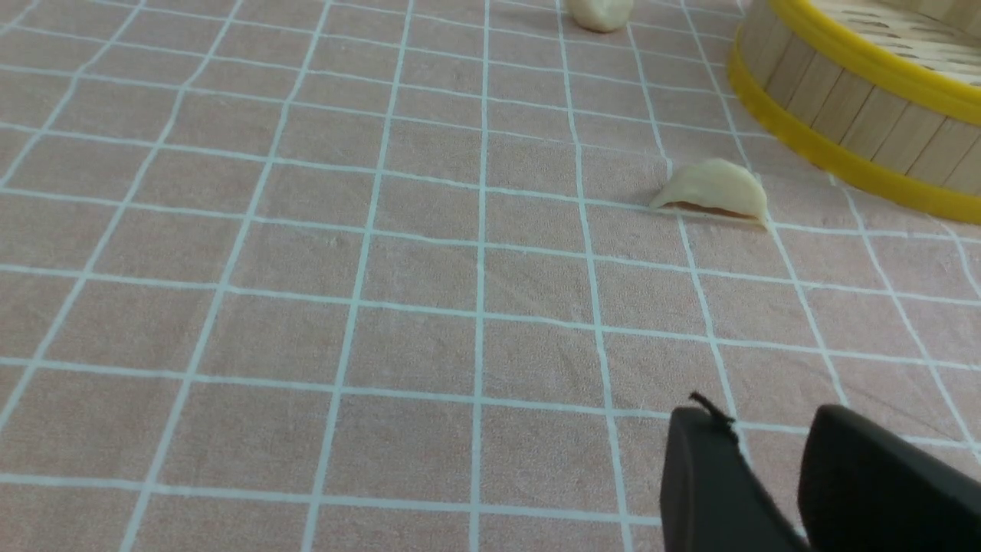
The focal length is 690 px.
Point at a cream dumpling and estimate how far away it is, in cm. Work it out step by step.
Location: (716, 192)
Edges: (711, 211), (721, 158)
Apparent size = sqrt((721 - 711)^2 + (211 - 158)^2) = 54 px
True size ≈ 2.6 cm
Distance = focal length * true size / apparent size = 690 * 2.6 / 54 = 33.2 cm
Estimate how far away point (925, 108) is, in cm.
33.5
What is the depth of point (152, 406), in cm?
21.8
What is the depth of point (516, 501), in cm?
21.4
